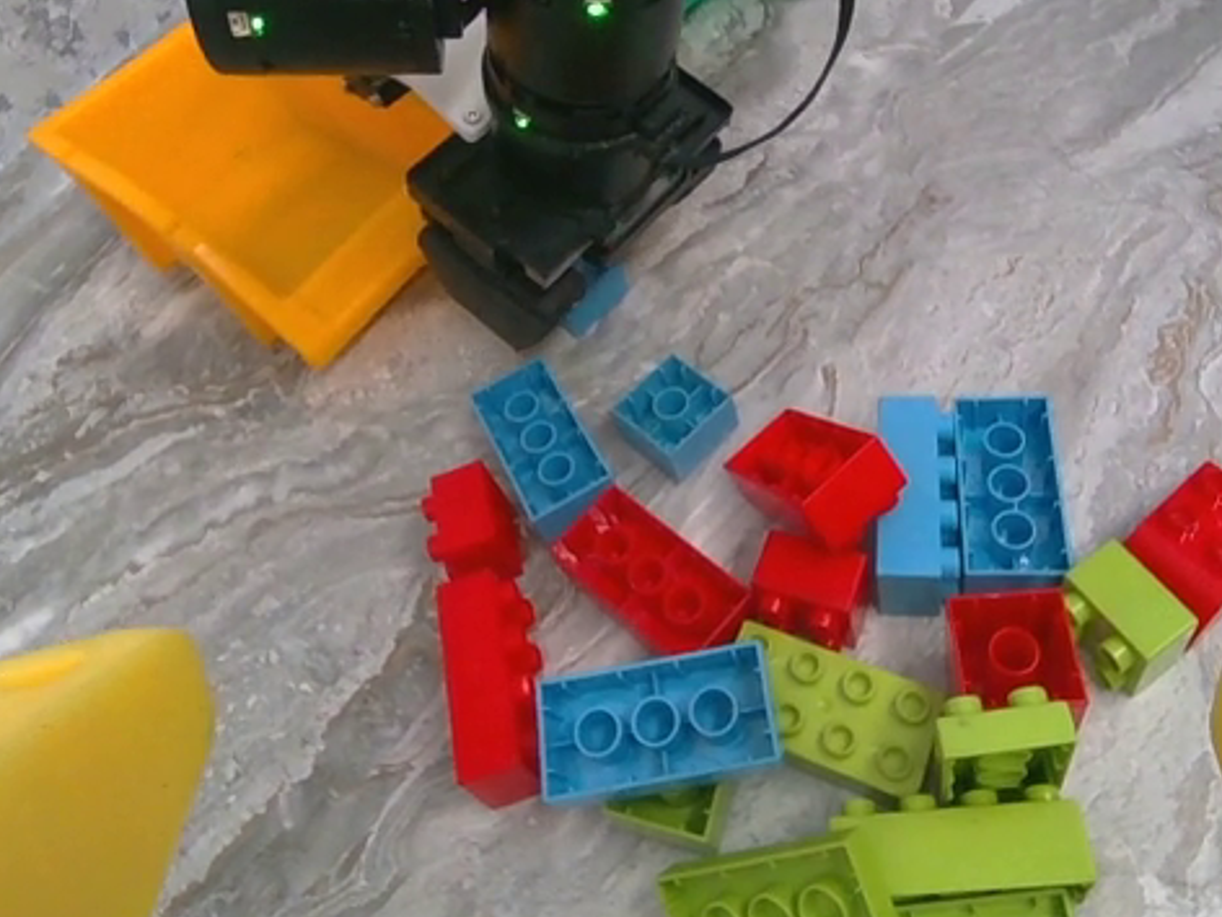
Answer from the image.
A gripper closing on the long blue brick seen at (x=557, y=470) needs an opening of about 3.3 centimeters.
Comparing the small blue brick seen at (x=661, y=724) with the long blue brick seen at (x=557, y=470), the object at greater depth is the long blue brick.
